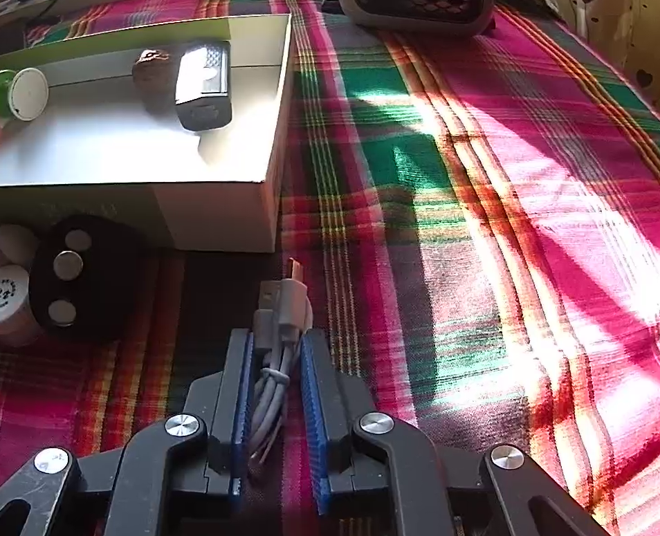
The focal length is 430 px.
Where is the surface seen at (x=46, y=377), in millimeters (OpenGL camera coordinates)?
(-97, -41, -122)

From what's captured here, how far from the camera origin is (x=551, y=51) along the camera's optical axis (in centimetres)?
28.5

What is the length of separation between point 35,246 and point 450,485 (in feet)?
0.52

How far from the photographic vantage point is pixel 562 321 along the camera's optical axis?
14.2 cm

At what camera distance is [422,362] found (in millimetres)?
134

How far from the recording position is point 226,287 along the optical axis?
0.486 feet

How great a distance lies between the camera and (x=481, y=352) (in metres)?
0.14

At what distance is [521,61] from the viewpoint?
0.874 feet

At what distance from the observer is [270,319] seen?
123 mm

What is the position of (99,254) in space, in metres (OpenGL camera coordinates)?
(-0.077, 0.004, -0.129)

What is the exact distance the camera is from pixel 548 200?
0.18 m

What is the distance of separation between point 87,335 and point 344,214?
0.352ft

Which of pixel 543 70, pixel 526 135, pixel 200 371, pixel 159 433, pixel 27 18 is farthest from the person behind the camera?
pixel 27 18

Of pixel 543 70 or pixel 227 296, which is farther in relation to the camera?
pixel 543 70

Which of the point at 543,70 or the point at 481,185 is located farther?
the point at 543,70

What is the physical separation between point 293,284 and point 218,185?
3.9 cm

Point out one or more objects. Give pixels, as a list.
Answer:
- bundled white USB cable (284, 308)

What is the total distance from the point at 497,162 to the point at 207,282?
0.15 metres
